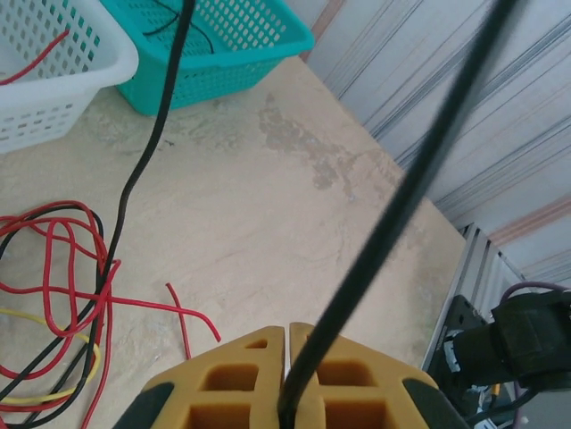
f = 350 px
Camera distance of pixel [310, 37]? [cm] 45.0 centimeters, roughly.
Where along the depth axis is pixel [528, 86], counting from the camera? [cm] 53.1 centimeters from the camera.
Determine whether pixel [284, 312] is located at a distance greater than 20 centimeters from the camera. Yes.
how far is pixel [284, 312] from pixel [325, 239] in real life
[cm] The distance is about 11.7 centimeters.
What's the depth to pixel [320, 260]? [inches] Estimated at 15.9 inches.
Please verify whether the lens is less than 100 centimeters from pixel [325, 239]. Yes.
